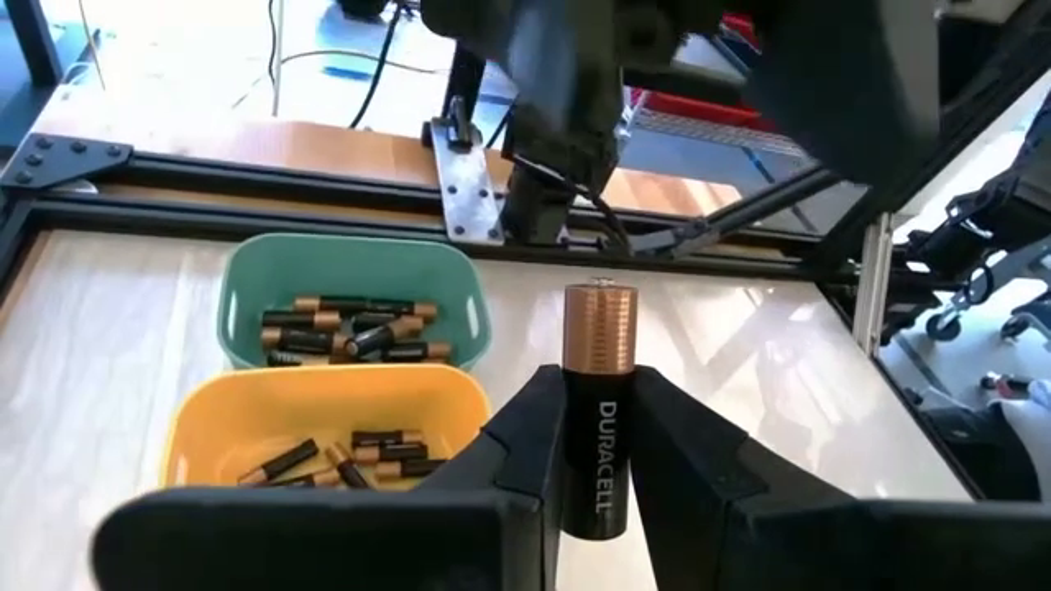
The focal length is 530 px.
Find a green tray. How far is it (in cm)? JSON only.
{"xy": [286, 265], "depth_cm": 35.0}
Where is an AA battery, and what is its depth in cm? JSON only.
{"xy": [275, 467], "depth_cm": 29.2}
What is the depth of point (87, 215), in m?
0.357
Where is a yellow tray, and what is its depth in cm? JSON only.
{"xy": [257, 409], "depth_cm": 29.1}
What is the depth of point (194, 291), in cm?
36.0
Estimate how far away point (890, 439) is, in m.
0.483
